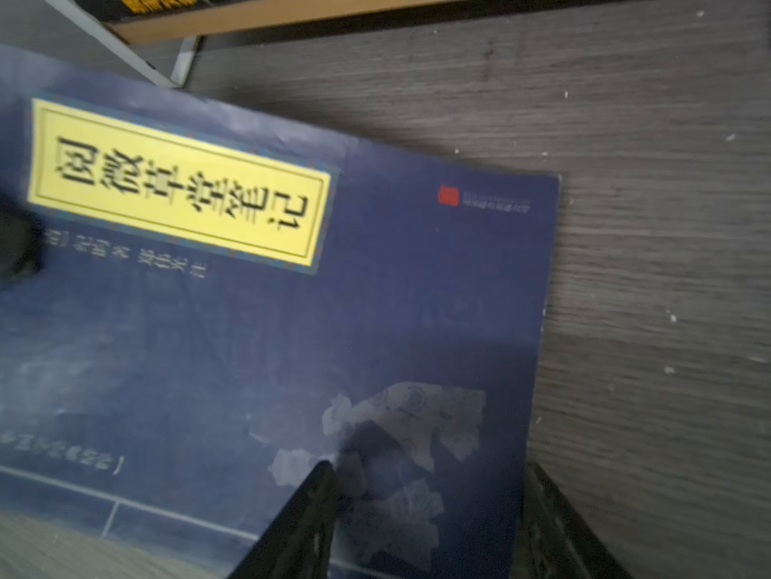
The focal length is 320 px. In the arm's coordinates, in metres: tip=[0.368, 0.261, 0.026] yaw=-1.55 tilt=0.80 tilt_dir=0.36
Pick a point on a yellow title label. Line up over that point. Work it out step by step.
Yellow title label: at (120, 172)
Going straight down, the gripper lands at: (430, 476)
Offset right in the picture ≈ -0.095 m
Offset up in the picture ≈ 0.089 m
Picture right, in the arm's axes = (cos(yaw), sin(yaw)) = (cos(-1.55), sin(-1.55)) = (0.021, -1.000)
Picture up, in the arm's axes = (-sin(yaw), cos(yaw)) = (1.000, 0.021)
Move = offset right × picture right + offset up × picture up = -0.095 × (0.021, -1.000) + 0.089 × (1.000, 0.021) = (0.087, 0.097) m
Goal = tip + move = (0.368, 0.261) + (0.087, 0.097) = (0.455, 0.358) m
Distance to move = √(0.087² + 0.097²) = 0.130 m
Lined up already (within 0.02 m)? 0.130 ≥ 0.02, so no
